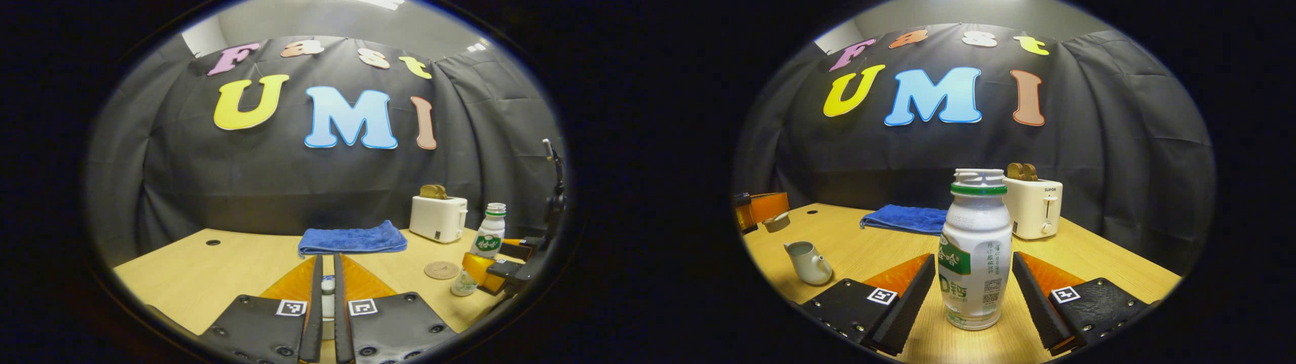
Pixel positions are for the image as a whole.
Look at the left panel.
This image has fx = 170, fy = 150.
depth order the spot at pixel (357,113) vs the lid @ (328,285) - farther	the spot at pixel (357,113)
the spot at pixel (352,232) camera distance	581 mm
measured depth of the spot at pixel (303,237)	562 mm
viewer distance to the spot at pixel (463,187)	643 mm
